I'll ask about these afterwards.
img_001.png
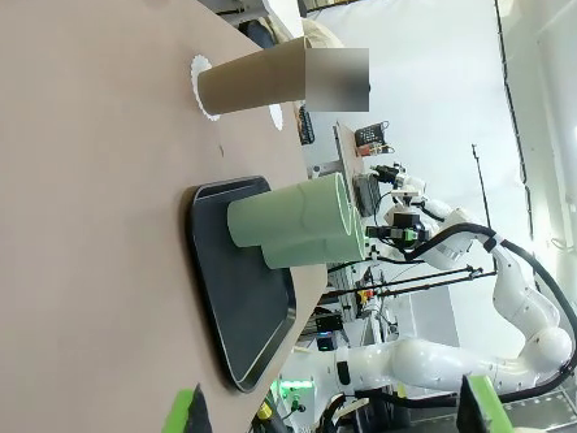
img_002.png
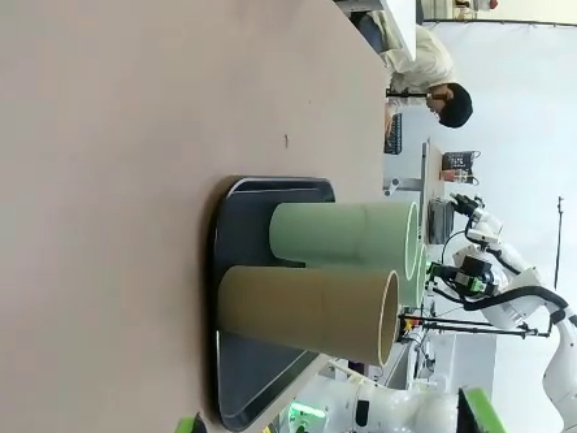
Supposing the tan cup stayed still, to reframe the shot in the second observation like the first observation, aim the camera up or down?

Down.

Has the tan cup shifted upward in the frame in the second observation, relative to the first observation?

No.

